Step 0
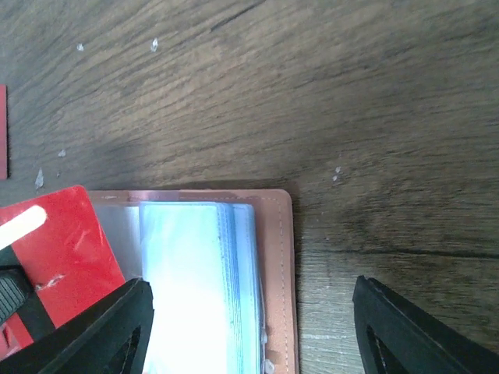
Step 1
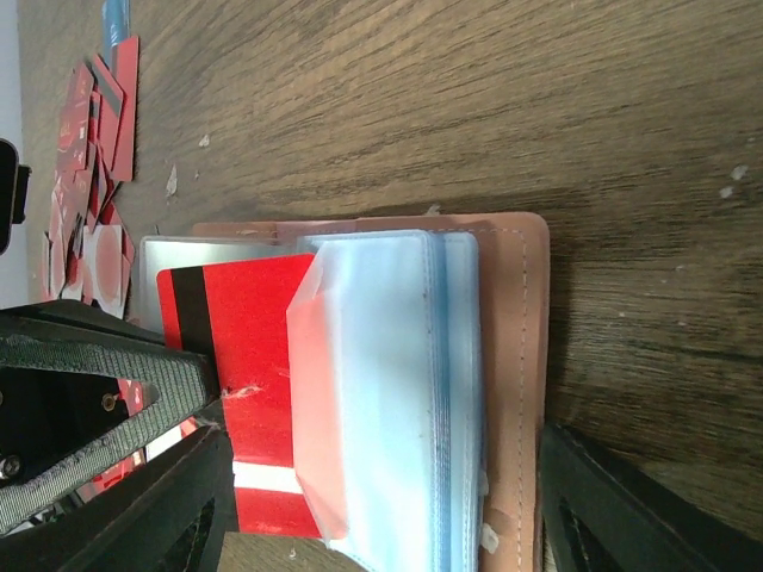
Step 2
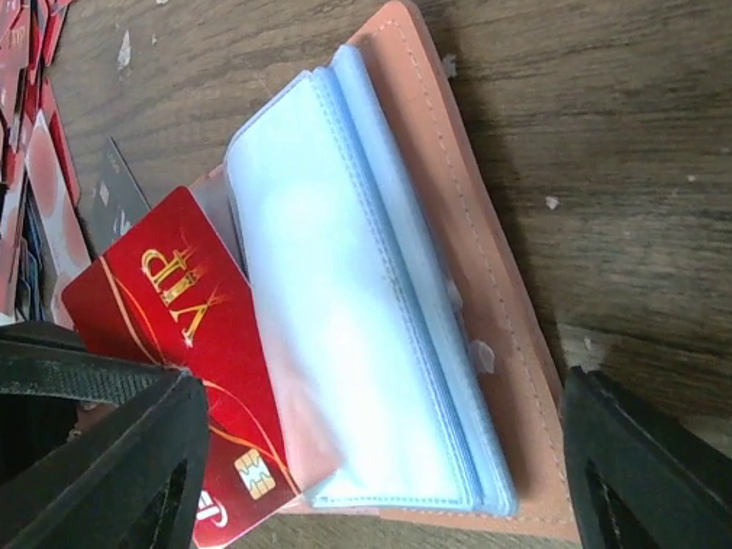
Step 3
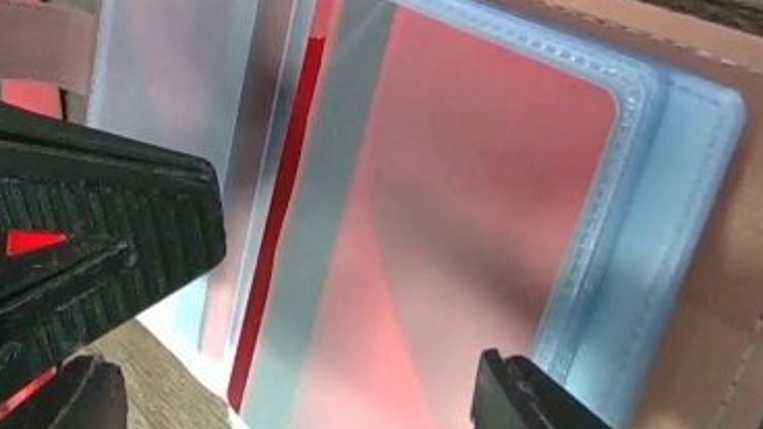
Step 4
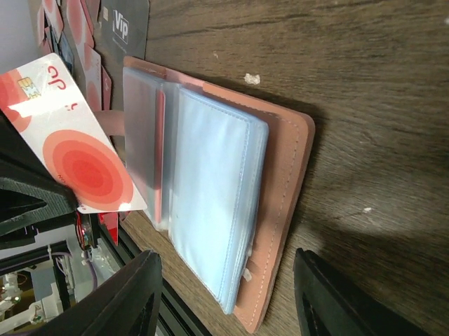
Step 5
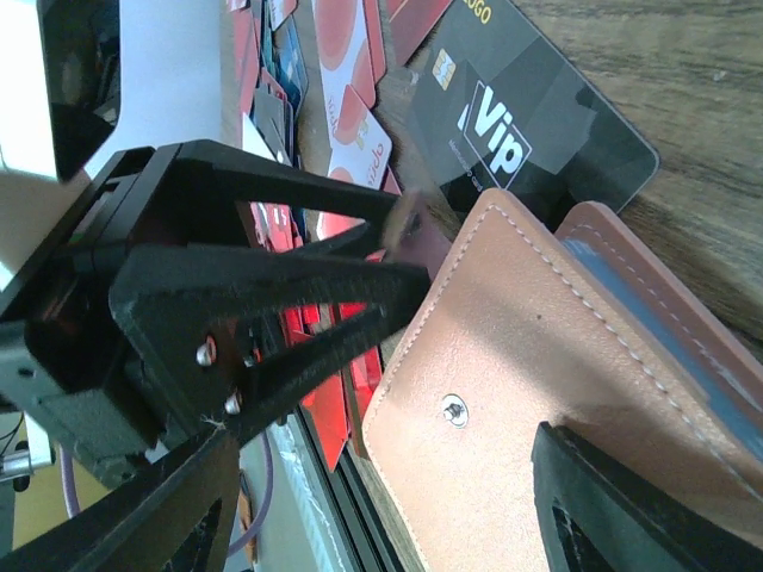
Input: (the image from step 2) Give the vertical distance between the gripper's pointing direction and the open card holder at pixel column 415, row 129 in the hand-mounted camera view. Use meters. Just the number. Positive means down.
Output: -0.037
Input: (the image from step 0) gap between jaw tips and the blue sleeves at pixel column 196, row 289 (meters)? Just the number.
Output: 0.048
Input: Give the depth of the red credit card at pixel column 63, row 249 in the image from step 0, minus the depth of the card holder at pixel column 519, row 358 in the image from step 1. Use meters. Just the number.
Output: 0.043
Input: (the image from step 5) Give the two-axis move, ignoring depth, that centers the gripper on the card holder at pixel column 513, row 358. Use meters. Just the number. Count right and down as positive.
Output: (+0.027, -0.015)
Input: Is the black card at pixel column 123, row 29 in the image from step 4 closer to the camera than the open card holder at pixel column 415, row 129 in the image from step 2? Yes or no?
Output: No
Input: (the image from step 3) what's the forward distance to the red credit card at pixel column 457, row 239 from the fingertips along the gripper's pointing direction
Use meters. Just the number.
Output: 0.023
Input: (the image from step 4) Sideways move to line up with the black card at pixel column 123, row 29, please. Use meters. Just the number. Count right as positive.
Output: -0.074
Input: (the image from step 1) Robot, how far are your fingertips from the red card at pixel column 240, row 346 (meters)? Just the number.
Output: 0.064
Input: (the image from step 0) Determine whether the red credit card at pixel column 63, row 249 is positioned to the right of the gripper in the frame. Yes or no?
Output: No
